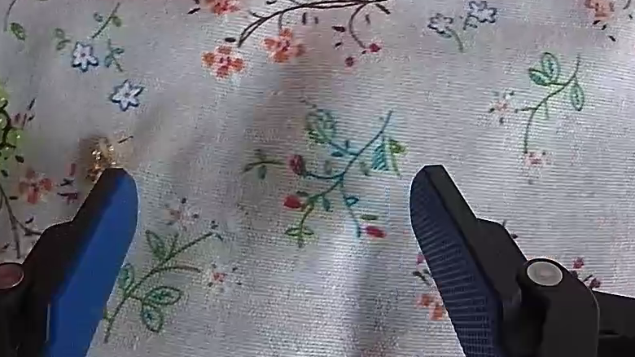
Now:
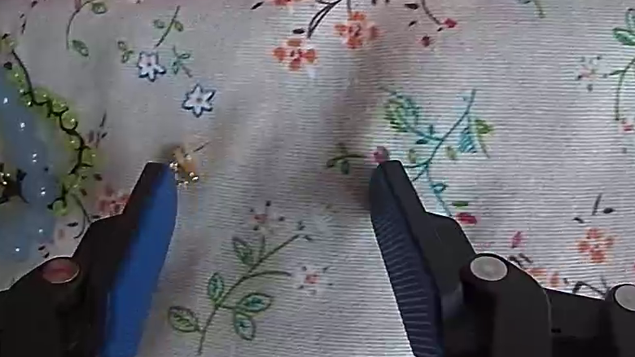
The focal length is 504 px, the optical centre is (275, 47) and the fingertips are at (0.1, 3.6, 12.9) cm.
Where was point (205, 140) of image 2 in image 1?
[128, 133]
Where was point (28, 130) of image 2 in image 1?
out of view
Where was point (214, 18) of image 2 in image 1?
[151, 18]
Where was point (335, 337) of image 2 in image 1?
[241, 336]
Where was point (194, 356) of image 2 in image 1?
[100, 344]
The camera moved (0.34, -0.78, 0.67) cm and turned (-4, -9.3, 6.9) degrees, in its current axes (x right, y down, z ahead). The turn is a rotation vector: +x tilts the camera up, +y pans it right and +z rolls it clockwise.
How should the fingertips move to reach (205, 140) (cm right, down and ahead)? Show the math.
In image 1: (128, 133)
Lens distortion: too large to triangulate
Estimated depth: about 14.0 cm
Right of the camera = (x - centre x) * depth / focal length = (205 - 275) * 14.0 / 504 = -1.9 cm
Down from the camera = (y - centre y) * depth / focal length = (140 - 47) * 14.0 / 504 = 2.6 cm
From the fingertips = (right, down, depth) - fingertips = (-1.9, 2.6, 14.0) - (0.1, 3.6, 12.9) = (-2.0, -1.0, 1.1) cm
Between the fingers? maybe
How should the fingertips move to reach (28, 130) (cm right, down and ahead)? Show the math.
In image 1: out of view, so can't triangulate
Estimated depth: about 14.5 cm
Right of the camera: about -7.8 cm
Down from the camera: about 2.6 cm
From the fingertips = (right, down, depth) - fingertips = (-7.8, 2.6, 14.5) - (0.1, 3.6, 12.9) = (-7.9, -1.0, 1.6) cm
Between the fingers? no
